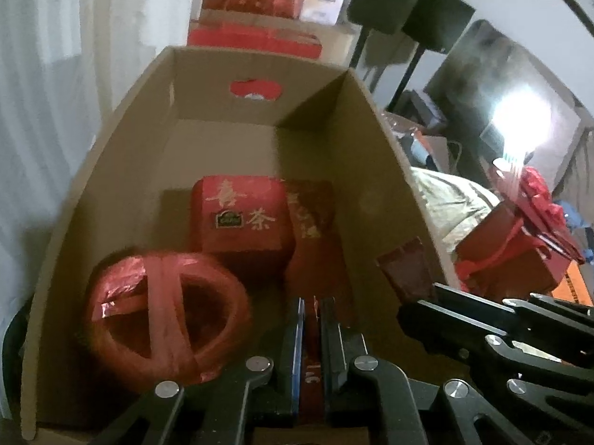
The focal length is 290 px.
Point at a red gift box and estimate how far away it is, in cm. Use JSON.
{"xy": [240, 214], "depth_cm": 20.5}
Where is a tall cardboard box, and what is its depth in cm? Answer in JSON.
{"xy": [179, 127], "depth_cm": 34.2}
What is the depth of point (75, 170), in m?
0.304
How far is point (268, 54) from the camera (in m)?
0.299
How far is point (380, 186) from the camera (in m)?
0.251
